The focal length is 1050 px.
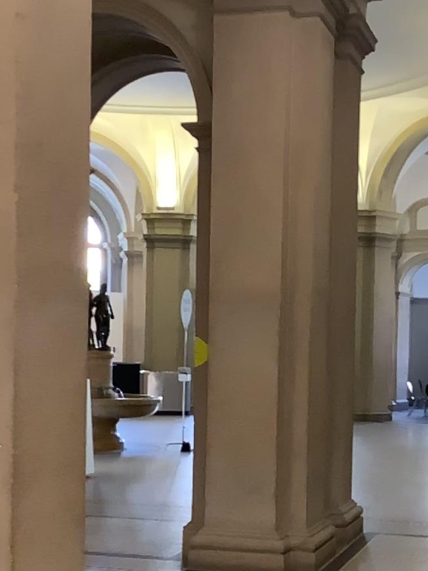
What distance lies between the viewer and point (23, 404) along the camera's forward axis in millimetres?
3616

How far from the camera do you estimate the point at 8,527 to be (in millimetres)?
3528

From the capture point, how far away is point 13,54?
3.65 meters

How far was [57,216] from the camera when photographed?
376 centimetres

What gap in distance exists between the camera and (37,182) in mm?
3684

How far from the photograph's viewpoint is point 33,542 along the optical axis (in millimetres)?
3658
